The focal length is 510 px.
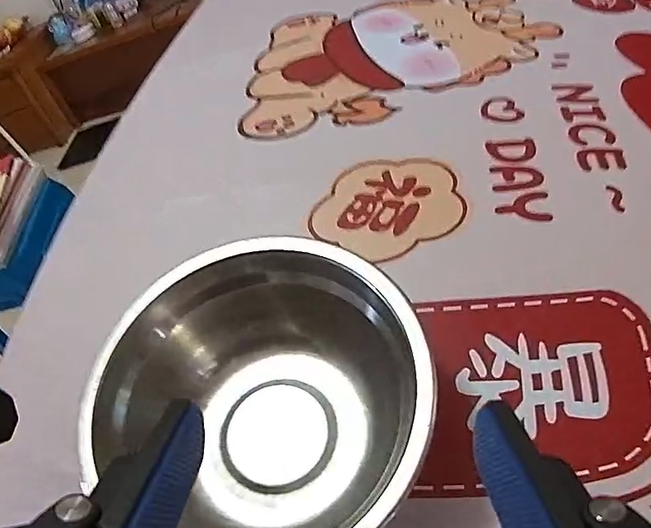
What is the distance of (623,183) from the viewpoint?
0.256m

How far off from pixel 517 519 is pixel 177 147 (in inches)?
14.55

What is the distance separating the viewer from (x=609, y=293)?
0.723ft

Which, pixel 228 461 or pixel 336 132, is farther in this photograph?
pixel 336 132

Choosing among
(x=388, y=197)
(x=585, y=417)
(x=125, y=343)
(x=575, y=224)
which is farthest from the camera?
(x=388, y=197)

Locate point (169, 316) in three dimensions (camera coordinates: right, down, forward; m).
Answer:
(-0.073, 0.024, 0.229)

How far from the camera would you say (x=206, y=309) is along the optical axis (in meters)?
0.234

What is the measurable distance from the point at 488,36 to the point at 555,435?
325 millimetres

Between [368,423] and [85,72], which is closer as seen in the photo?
[368,423]

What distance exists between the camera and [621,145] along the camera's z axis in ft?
0.896

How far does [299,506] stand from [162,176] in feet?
0.871

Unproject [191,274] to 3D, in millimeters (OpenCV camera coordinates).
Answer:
(-62, 5, 229)

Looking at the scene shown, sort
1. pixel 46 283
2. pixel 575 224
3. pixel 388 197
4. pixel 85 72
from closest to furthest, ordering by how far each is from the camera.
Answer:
pixel 575 224 < pixel 388 197 < pixel 46 283 < pixel 85 72

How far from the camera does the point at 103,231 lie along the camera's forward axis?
34.9 centimetres

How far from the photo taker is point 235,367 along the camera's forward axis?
24.2 cm

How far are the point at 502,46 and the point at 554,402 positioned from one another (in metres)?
0.291

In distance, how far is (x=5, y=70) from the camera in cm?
168.4

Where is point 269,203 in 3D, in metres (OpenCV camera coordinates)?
(-0.035, -0.038, 0.317)

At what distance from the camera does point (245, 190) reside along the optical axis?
0.331 m

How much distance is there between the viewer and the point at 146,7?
1779 mm

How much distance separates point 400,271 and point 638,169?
161 mm

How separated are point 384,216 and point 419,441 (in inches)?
6.11

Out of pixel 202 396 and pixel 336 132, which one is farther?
pixel 336 132
